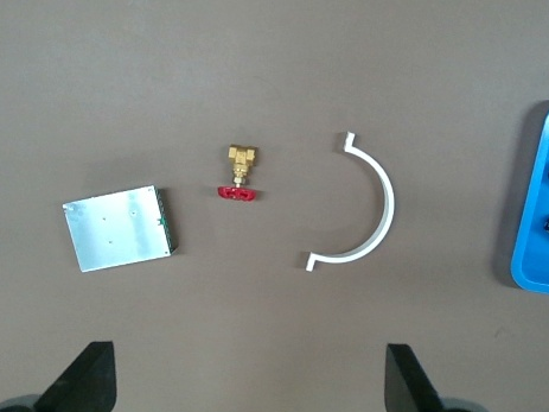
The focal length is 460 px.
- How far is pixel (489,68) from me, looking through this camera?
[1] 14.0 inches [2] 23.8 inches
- 2
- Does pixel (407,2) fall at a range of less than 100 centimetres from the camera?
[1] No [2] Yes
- 2
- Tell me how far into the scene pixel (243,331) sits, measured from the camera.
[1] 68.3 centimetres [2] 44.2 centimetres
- 1
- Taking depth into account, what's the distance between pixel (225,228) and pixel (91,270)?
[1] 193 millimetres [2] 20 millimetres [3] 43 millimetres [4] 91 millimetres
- 1
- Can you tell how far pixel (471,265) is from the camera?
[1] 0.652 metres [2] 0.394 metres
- 1
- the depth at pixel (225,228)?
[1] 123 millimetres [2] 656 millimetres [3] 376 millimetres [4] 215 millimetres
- 2
